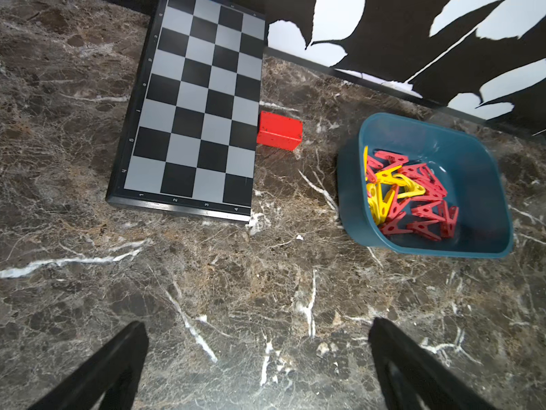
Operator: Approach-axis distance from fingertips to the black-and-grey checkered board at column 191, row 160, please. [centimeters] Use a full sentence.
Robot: Ignoring sideways offset, the black-and-grey checkered board at column 191, row 160 is ahead of the fingertips along the gripper's pointing direction by 17.7 cm.
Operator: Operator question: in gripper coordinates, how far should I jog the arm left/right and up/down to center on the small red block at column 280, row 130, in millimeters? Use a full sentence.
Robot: Move the gripper 32 mm to the right and 29 mm up.
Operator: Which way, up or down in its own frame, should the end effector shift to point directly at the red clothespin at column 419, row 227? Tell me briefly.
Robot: Move the gripper down.
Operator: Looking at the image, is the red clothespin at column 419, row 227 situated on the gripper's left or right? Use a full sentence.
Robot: To bring the tool in line with the red clothespin at column 419, row 227, nudge it right.
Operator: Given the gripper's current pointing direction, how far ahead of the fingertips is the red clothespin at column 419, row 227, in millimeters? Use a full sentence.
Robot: Moving straight along its axis, the tool tip reaches the level of the red clothespin at column 419, row 227 after 228 mm.
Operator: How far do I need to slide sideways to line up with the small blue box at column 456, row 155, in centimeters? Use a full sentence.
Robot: Taken left-right from the claw, the small blue box at column 456, row 155 is located 32.3 cm to the right.
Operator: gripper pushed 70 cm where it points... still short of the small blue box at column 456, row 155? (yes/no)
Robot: No
